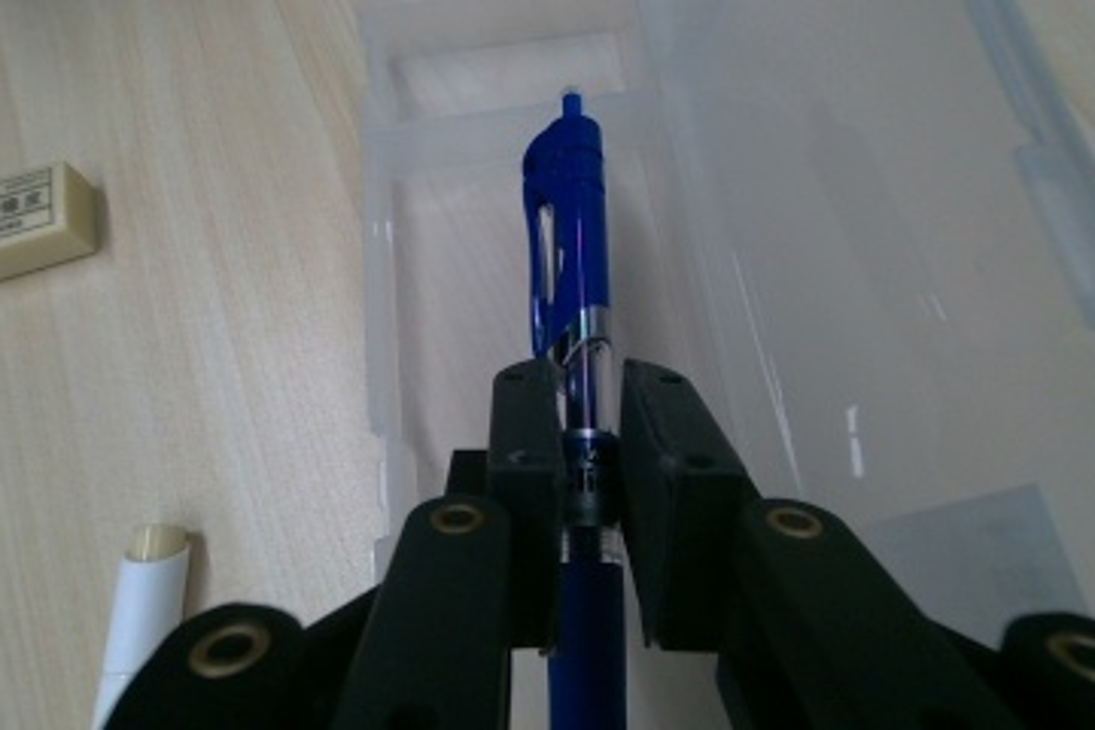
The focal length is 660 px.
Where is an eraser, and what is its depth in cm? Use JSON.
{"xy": [16, 220], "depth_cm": 16.4}
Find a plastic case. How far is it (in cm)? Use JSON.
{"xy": [883, 275], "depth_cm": 15.6}
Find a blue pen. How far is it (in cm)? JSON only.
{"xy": [561, 156], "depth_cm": 10.6}
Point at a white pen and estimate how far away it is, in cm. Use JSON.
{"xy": [150, 573], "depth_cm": 13.3}
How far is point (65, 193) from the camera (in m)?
0.166
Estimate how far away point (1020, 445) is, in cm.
14.1
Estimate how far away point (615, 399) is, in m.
0.095
